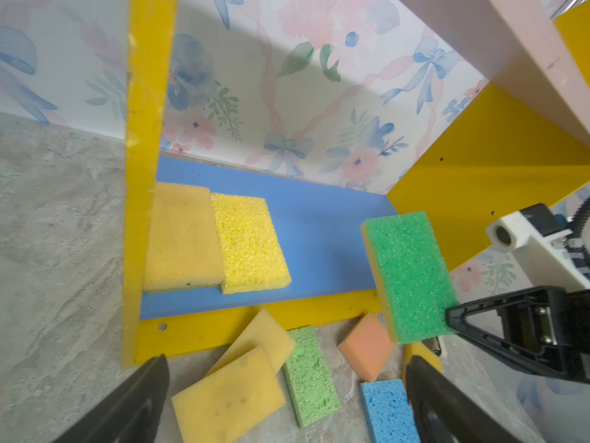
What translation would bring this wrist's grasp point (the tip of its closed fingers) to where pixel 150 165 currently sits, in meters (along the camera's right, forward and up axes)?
(-0.059, 0.014, 0.076)

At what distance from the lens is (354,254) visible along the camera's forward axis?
0.386 metres

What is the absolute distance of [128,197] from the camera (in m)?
0.114

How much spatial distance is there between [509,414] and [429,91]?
2.434 ft

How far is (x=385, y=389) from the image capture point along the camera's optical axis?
0.407m

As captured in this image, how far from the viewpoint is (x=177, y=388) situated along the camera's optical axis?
0.296 m

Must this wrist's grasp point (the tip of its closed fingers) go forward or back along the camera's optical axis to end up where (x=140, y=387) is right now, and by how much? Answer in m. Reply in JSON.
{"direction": "back", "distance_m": 0.019}

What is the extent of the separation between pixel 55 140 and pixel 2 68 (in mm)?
119

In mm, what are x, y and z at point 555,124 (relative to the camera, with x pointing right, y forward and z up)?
(361, 362, 126)

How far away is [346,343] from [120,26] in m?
0.624

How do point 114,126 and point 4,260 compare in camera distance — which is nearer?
point 4,260

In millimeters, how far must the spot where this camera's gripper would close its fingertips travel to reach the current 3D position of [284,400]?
257

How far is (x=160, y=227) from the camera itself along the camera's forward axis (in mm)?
235

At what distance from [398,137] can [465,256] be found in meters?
0.452

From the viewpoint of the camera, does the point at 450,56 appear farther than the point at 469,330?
Yes

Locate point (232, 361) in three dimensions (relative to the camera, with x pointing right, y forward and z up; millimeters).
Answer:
(-83, 320, -172)

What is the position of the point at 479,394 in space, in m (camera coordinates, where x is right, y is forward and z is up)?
(0.394, 0.535, -0.345)

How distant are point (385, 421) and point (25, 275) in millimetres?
528

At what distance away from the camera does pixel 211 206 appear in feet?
0.922

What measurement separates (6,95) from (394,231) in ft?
2.171

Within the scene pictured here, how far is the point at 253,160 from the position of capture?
0.676 meters

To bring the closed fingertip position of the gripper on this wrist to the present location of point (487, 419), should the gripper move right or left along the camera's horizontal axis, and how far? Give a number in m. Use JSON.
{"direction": "right", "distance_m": 0.054}

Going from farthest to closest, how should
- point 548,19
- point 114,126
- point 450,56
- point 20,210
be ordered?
point 450,56 → point 114,126 → point 20,210 → point 548,19

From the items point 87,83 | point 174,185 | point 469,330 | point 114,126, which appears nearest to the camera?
point 469,330

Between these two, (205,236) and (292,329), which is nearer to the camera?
(205,236)

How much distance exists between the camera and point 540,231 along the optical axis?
24.4cm

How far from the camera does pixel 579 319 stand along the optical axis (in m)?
0.208
